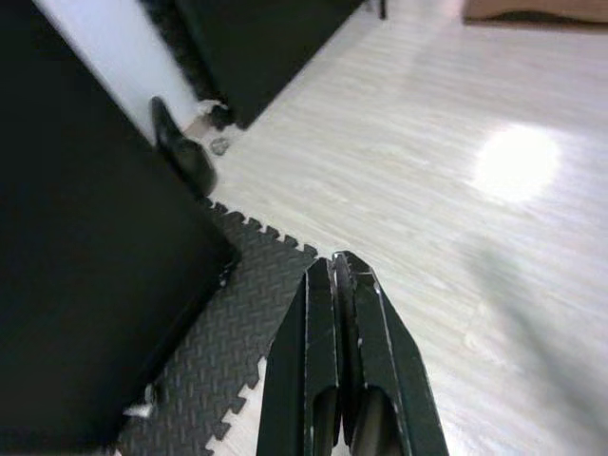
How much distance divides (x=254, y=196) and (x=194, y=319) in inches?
13.66

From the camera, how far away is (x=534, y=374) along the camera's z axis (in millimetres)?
710

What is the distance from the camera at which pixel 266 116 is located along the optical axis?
115.4 centimetres

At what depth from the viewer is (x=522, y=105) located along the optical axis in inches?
39.57

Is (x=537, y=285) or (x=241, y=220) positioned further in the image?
(x=241, y=220)

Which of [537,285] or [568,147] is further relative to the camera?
[568,147]

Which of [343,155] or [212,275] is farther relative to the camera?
[343,155]

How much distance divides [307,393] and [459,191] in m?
0.938

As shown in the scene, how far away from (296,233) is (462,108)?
0.553 metres

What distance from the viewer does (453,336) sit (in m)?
0.772

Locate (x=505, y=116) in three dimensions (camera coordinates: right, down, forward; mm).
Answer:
(506, -280, 1000)

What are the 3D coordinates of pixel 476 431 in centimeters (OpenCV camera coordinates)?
(29.5, 36.0, 68.2)

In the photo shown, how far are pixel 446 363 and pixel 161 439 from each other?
56.8cm

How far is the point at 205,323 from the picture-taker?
2.767 feet

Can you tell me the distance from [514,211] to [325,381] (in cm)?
93.6

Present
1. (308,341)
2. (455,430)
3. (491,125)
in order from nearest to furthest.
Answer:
(308,341) → (455,430) → (491,125)

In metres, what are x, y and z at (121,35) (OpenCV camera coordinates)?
(-0.410, -0.418, 0.857)

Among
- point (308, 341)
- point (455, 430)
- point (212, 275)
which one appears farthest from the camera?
point (212, 275)

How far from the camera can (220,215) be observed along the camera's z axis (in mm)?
962

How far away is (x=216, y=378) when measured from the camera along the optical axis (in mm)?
784

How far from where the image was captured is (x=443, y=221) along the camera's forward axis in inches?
35.27

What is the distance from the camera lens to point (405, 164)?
0.985 m

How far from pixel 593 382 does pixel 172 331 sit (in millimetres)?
786
